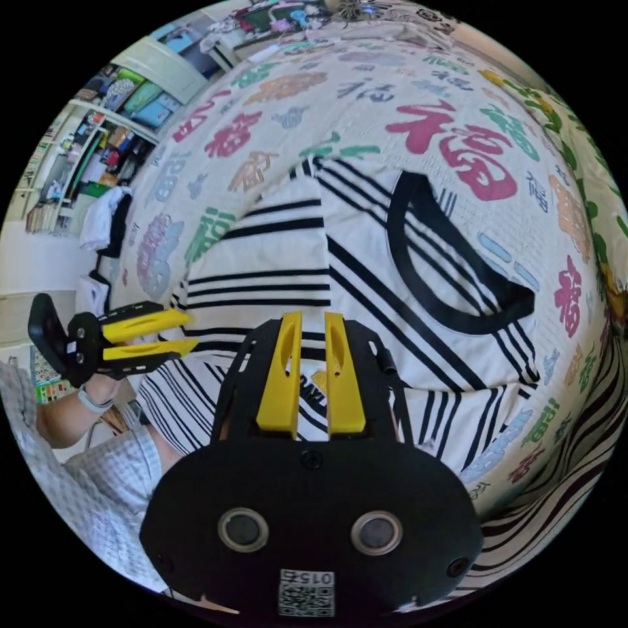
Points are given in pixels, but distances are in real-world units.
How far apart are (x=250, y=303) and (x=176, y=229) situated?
0.655 ft

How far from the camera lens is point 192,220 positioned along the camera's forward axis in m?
0.216

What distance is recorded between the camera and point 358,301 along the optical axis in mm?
161

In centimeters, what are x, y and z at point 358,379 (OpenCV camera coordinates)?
(2.0, 2.6, 7.4)

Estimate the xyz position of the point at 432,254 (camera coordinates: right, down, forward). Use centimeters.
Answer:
(10.9, -5.8, 14.1)

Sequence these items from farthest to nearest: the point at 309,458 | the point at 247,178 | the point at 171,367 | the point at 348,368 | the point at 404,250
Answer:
the point at 171,367
the point at 247,178
the point at 404,250
the point at 348,368
the point at 309,458

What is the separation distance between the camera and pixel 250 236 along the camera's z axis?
0.186 metres

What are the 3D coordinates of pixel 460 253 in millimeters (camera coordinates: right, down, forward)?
(138, -61, 133)

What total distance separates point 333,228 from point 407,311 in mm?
103

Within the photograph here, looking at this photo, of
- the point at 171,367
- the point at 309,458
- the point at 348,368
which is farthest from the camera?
the point at 171,367

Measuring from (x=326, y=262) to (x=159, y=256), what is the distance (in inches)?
11.45

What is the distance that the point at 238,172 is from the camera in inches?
7.50

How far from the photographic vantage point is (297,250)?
0.172 m

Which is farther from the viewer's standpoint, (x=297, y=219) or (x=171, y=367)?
(x=171, y=367)

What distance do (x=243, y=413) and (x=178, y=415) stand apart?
1.043 ft

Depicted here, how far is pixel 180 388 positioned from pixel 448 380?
366 millimetres

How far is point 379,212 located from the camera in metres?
0.150

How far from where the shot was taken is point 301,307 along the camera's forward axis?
0.175 metres

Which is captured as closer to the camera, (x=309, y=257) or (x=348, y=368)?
(x=348, y=368)

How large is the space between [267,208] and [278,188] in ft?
0.087

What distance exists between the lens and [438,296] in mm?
142

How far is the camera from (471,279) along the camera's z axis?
0.432ft

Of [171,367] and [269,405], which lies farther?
[171,367]
